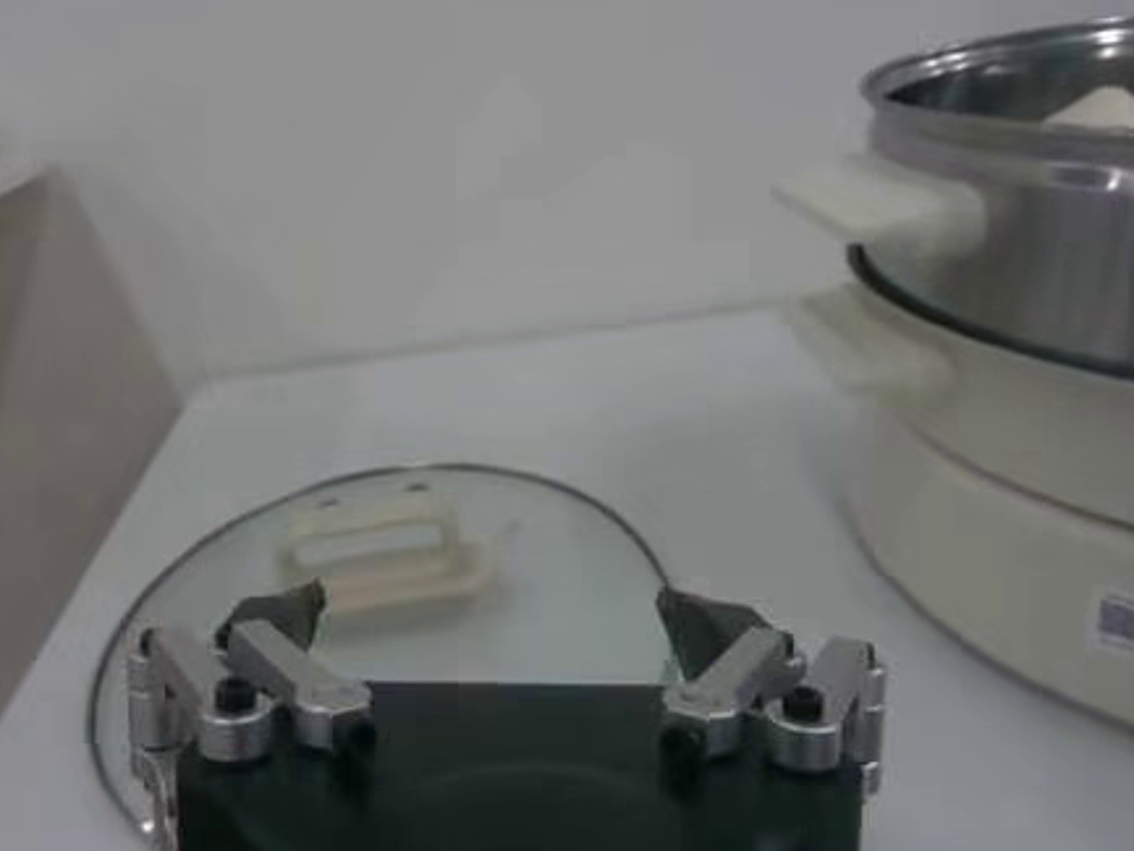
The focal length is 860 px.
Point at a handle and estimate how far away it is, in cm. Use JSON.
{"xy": [904, 210], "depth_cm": 28.8}
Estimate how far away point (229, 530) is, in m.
0.516
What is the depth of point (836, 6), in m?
0.608
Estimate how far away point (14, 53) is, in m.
0.619
